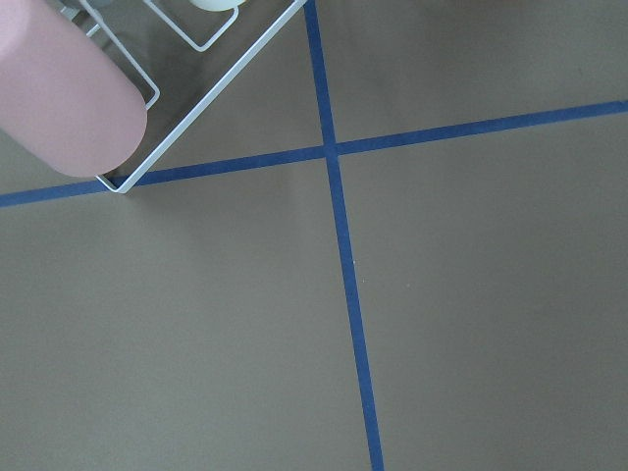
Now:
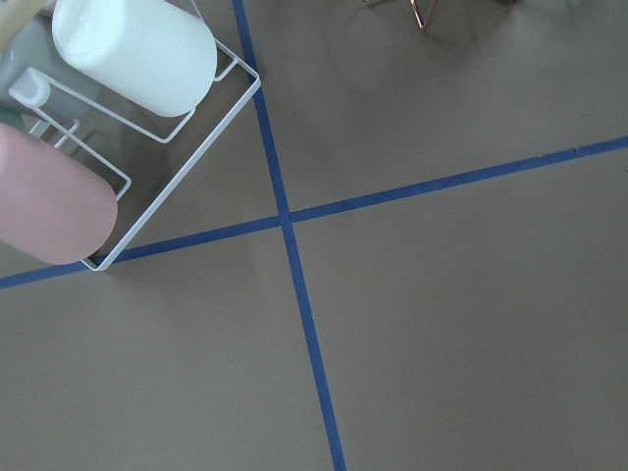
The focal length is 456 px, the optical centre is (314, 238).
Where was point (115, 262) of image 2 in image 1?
[137, 185]
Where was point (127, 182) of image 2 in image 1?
[155, 93]
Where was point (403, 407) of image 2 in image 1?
[445, 366]
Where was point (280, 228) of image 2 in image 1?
[323, 160]
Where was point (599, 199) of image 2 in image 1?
out of view
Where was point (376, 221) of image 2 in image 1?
[432, 160]
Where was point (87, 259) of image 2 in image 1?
[106, 178]
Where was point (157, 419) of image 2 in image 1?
[176, 359]
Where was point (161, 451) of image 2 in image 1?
[178, 394]
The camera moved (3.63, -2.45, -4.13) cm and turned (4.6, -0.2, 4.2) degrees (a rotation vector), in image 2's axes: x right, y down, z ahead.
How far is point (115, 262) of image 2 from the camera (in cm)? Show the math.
Same point in image 1: (137, 185)
Lens distortion: small
Corrected for the turn = (137, 185) rotated by (-4.6, 0.2, -4.2) degrees = (138, 235)
Disparity in y = 235 − 262 = -27 px
Pixels from centre = 235 − 238 = -3 px
Depth = (focal length × move down − pixels from centre × move ahead) ÷ disparity = (456 × (-2.45) − (-3) × (-4.13)) ÷ (-27) = (-1117.2 − 12.39) ÷ (-27) = -1129.59 ÷ (-27) = 41.8 cm
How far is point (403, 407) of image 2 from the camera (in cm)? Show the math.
Same point in image 1: (445, 366)
Lens distortion: small
Corrected for the turn = (445, 366) rotated by (-4.6, 0.2, -4.2) degrees = (461, 396)
Disparity in x = 461 − 403 = 58 px
Pixels from centre = 461 − 314 = 147 px
Depth = (focal length × move right − pixels from centre × move ahead) ÷ disparity = (456 × 3.63 − 147 × (-4.13)) ÷ 58 = (1655.28 − (-607.11)) ÷ 58 = 2262.39 ÷ 58 = 39.0 cm
